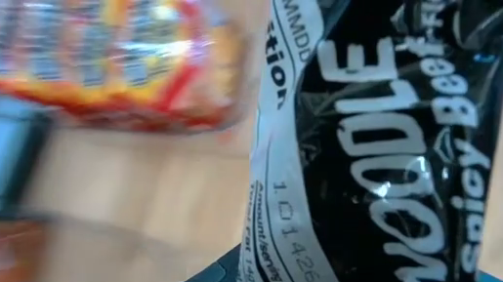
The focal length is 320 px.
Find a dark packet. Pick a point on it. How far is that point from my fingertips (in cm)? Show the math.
Where the fingertips would meet: at (328, 234), depth ≈ 11.0 cm
Dark packet: at (379, 112), depth ≈ 5.3 cm
Ahead = object depth - fingertip depth = 5.3 - 11.0 = -5.7 cm
Right of the fingertips ≈ 0.3 cm
Down from the fingertips ≈ -3.0 cm
Straight-line distance = √(ahead² + right² + down²) = √((-5.7)² + 0.3² + (-3.0)²) = 6.4 cm
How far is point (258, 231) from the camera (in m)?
0.061
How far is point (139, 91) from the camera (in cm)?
26.6
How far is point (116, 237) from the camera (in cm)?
31.6
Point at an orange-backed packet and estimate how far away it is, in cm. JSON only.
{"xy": [15, 237], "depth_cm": 31.4}
